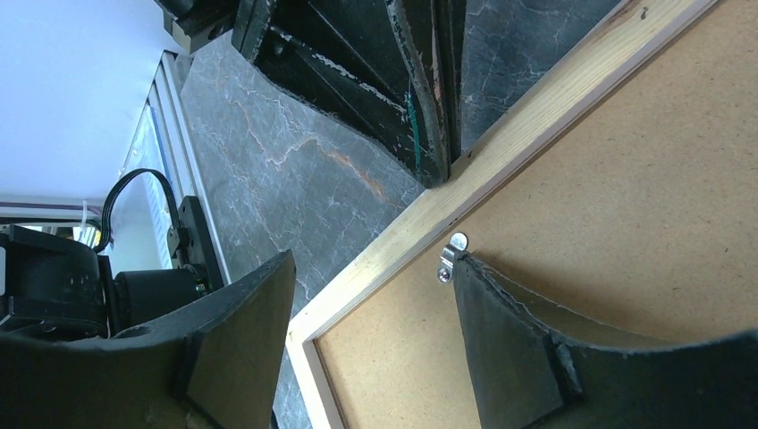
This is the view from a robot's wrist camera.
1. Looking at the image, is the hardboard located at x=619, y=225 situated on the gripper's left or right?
right
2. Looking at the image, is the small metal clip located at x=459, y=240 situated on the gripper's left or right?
right
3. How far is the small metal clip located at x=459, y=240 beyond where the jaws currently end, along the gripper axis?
0.8 centimeters
